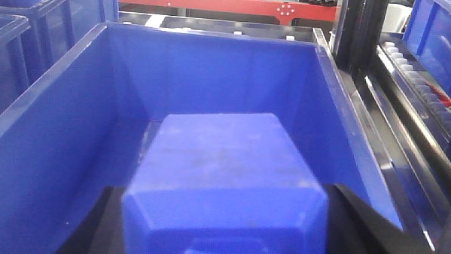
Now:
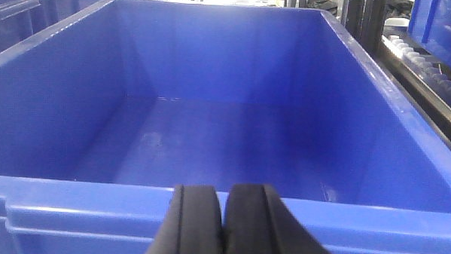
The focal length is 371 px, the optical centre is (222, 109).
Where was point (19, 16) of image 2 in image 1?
[8, 44]
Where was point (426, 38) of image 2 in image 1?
[421, 50]
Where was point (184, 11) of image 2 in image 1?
[178, 41]
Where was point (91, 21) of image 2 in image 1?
[84, 59]
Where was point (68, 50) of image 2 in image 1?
[60, 98]
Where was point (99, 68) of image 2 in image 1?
[91, 103]
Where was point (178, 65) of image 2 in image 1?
[171, 90]
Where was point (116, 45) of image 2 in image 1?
[109, 72]
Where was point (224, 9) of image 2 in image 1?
[219, 39]
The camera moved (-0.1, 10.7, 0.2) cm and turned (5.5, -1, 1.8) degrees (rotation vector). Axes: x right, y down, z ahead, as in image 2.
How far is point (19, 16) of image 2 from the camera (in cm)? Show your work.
In image 1: (8, 44)
Lens distortion: small
Without the rotation = (8, 44) rotated by (-5.5, 1, -1.8) degrees = (18, 87)
Shift in y = 87 - 16 = 71 px
Pixels from centre = 87 - 109 = -22 px
Depth = (focal length * move down - pixels from centre * move ahead) / shift = (371 * 10.7 - (-22) * 0.2) / 71 = (3969.7 - (-4.4)) / 71 = 3974.1 / 71 = 56.0 cm
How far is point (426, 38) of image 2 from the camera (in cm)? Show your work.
In image 1: (421, 50)
Lens distortion: small
Without the rotation = (421, 50) rotated by (-5.5, 1, -1.8) degrees = (426, 79)
Shift in y = 79 - 38 = 41 px
Pixels from centre = 79 - 109 = -30 px
Depth = (focal length * move down - pixels from centre * move ahead) / shift = (371 * 10.7 - (-30) * 0.2) / 41 = (3969.7 - (-6)) / 41 = 3975.7 / 41 = 97.0 cm
